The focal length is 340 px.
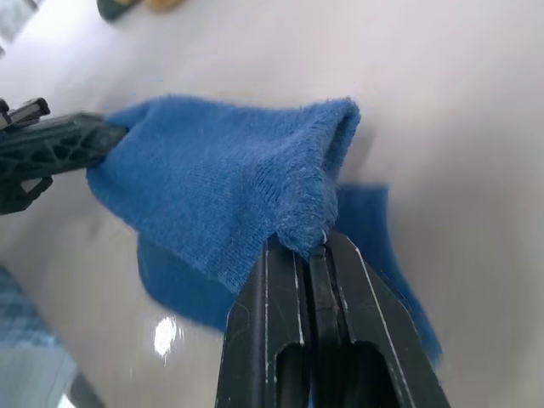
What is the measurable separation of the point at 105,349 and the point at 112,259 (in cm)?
5.3

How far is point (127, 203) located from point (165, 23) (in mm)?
215

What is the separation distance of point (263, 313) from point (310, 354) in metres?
0.01

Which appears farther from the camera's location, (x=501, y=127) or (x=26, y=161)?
(x=26, y=161)

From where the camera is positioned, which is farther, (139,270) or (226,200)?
(139,270)

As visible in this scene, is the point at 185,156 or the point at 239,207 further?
the point at 185,156

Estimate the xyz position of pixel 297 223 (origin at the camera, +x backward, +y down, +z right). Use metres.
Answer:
(-0.078, 0.004, 0.007)

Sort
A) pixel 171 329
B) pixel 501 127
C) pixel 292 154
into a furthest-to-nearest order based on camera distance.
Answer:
pixel 171 329 → pixel 501 127 → pixel 292 154

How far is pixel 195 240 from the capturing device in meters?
0.13

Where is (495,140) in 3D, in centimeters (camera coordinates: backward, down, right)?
(-13.2, -2.5, 9.1)

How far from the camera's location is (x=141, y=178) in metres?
0.16

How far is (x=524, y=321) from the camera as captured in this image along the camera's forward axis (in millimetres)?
104

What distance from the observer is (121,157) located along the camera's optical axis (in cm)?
17.2

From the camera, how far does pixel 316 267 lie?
0.233 feet

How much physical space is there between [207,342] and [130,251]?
0.274ft

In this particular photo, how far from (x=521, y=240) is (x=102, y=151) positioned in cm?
20.1

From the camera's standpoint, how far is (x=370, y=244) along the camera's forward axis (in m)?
0.14

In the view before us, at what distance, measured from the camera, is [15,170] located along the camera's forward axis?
185 mm

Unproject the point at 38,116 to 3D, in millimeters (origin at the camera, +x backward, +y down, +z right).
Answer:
(-206, -54, -142)

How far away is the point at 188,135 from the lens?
16.0 cm

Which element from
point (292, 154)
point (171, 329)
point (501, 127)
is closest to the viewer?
point (292, 154)

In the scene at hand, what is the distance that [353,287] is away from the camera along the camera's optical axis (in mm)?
66

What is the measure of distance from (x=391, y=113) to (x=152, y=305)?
0.16m
